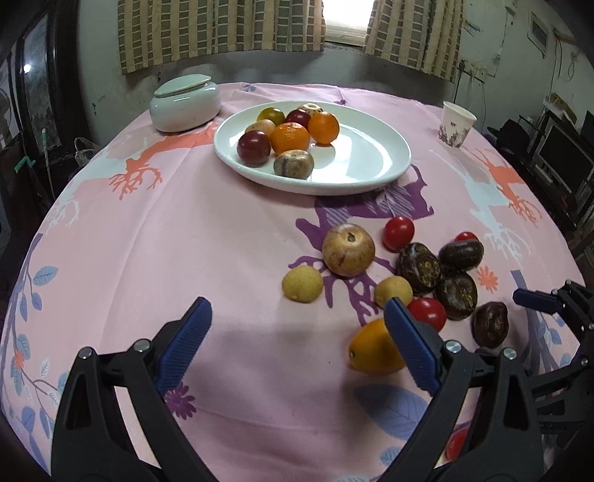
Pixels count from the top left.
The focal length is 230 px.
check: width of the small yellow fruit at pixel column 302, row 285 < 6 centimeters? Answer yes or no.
yes

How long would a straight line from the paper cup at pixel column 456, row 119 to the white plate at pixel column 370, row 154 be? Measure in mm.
214 millimeters

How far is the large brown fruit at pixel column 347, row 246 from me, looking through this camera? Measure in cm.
16 centimeters

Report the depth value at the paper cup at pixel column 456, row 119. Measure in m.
0.30 meters

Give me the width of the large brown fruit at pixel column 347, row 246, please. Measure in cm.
4 centimeters

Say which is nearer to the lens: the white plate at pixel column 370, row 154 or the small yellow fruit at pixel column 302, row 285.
the small yellow fruit

